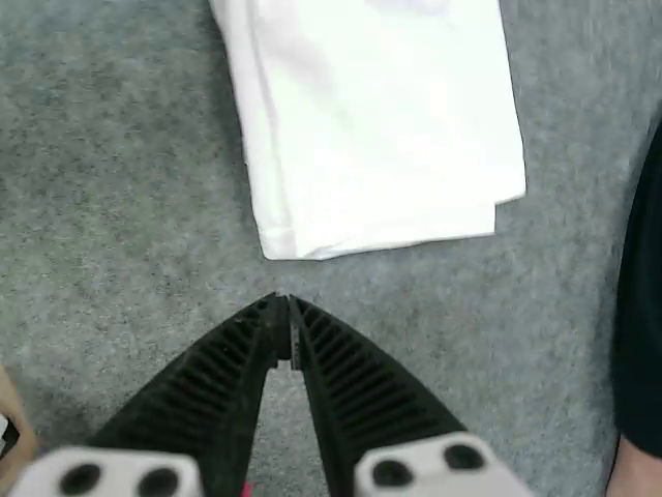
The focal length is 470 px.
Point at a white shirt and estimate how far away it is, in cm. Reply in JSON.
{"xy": [372, 124], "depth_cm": 25.5}
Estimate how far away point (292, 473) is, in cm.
31.3
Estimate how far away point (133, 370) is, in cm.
26.7
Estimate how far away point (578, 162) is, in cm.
29.9
